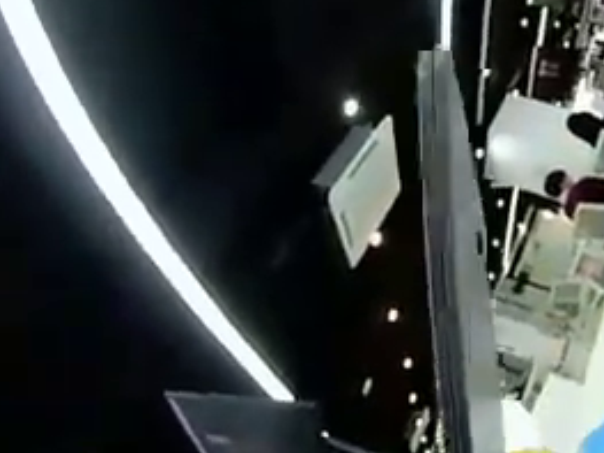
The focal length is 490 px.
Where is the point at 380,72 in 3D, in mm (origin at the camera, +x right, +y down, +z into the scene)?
(622, -1424, 4306)

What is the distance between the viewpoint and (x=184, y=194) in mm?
3009

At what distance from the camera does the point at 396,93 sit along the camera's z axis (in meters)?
4.640

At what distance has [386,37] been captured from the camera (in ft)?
13.767

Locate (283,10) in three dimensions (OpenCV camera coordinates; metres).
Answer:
(-0.236, -1.483, 3.155)

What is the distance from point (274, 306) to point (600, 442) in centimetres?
366.2

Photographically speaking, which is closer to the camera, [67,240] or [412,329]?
[67,240]

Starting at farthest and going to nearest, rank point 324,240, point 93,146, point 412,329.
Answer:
point 412,329
point 324,240
point 93,146

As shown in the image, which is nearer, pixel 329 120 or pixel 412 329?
pixel 329 120

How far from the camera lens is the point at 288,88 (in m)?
3.478

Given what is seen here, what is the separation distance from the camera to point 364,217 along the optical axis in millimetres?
4454

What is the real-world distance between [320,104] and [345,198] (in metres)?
0.822

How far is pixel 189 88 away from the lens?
9.123ft

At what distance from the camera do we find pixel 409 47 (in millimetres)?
4541

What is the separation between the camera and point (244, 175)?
340.8 centimetres

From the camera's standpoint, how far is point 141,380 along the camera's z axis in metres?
3.044

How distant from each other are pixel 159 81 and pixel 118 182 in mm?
859

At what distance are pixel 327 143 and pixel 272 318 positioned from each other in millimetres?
1518

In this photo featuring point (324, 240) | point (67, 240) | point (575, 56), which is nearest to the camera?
point (67, 240)

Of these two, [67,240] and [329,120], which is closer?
[67,240]

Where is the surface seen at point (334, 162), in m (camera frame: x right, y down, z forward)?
(0.249, -0.533, 4.048)

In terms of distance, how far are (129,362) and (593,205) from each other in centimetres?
357.7

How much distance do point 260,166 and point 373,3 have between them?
1703 mm
